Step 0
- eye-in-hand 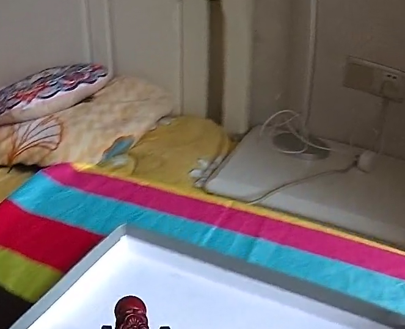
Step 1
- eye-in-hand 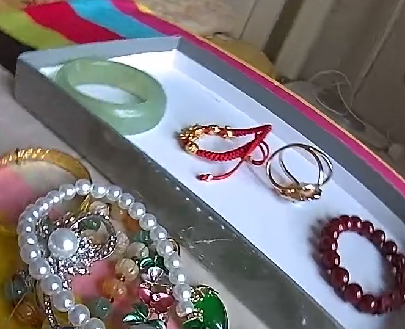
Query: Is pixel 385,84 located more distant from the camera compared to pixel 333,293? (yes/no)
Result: yes
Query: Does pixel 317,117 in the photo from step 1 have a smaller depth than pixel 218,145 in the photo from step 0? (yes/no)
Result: yes
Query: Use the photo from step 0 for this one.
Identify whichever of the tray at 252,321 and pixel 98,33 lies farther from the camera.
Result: pixel 98,33
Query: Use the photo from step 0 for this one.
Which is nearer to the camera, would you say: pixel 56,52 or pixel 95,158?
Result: pixel 95,158
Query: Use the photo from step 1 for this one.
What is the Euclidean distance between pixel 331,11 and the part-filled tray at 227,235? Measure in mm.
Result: 1022mm
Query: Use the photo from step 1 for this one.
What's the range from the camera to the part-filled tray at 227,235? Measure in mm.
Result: 163mm
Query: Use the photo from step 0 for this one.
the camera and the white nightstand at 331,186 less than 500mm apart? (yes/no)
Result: no
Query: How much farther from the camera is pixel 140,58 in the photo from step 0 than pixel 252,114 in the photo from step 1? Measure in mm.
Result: 815mm
